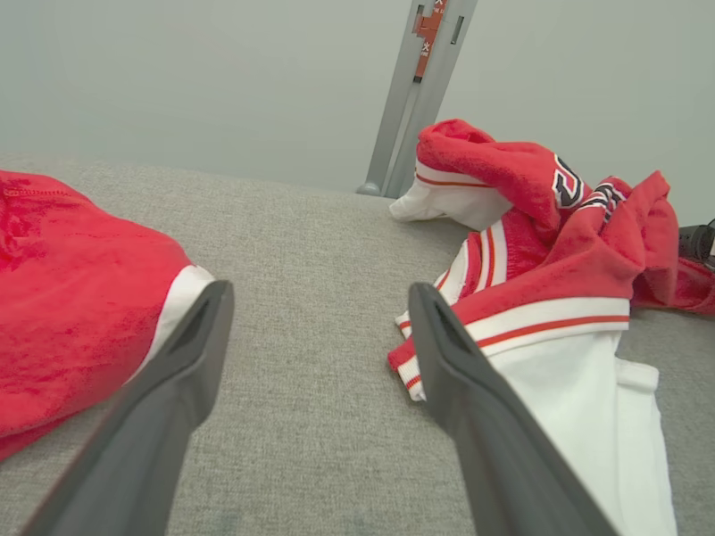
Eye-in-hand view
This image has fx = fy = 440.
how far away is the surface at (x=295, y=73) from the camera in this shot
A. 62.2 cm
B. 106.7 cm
A
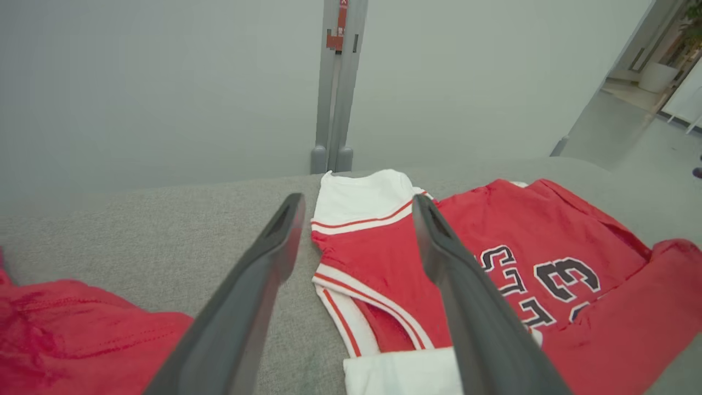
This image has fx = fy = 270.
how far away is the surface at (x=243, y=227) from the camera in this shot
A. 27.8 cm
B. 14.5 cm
A
